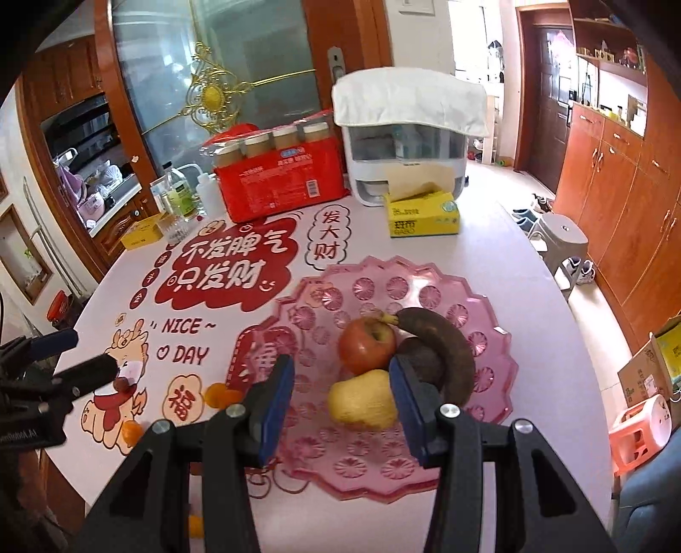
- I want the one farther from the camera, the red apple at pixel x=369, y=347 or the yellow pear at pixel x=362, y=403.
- the red apple
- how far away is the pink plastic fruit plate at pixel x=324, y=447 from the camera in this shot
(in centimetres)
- about 21.3 cm
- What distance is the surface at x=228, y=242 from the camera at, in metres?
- about 0.545 m
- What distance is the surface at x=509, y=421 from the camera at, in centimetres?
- about 22.6 cm
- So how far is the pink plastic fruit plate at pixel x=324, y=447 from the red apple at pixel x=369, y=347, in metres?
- about 0.111 m
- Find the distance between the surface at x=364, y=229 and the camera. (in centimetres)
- about 50.0 cm
